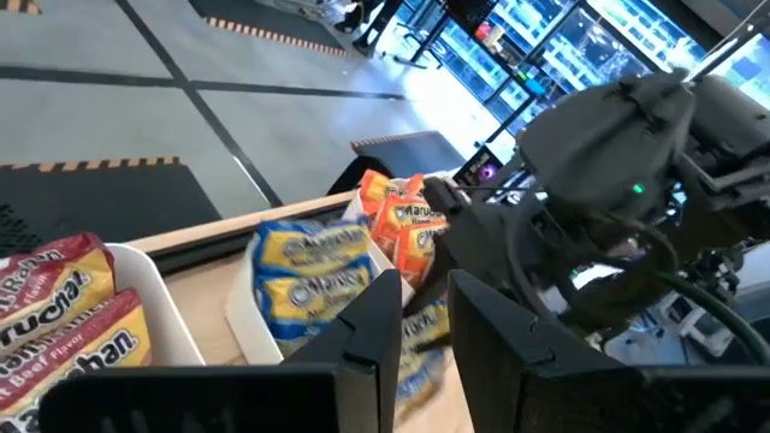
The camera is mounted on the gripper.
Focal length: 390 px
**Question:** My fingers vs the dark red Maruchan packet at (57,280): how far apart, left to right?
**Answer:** left 19.1 cm

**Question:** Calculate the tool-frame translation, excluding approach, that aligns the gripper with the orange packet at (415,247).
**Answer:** right 2.1 cm, then down 13.7 cm

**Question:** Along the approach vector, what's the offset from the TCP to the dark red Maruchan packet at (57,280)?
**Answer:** 8.8 cm

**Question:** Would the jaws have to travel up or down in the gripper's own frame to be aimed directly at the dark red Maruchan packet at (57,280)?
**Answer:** down

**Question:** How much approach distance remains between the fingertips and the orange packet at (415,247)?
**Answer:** 34.2 cm

